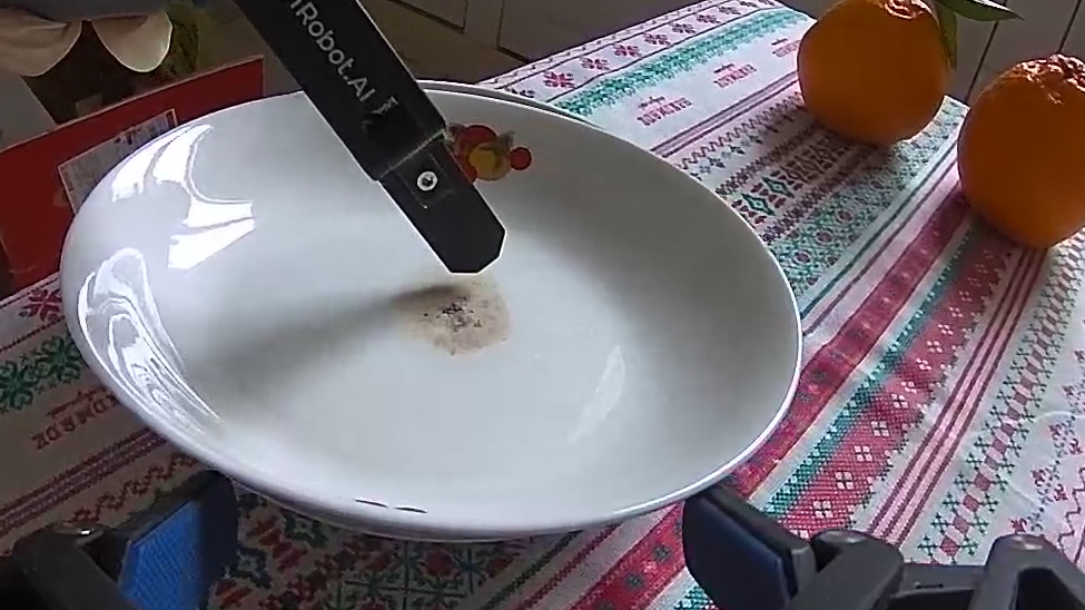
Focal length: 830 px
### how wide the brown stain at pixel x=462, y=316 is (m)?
0.024 metres.

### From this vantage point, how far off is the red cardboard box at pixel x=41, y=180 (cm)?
70.9 centimetres.

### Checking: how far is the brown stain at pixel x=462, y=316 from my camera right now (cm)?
19.2 centimetres.

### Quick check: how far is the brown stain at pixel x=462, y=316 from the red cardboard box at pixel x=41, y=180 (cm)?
66.1 centimetres.

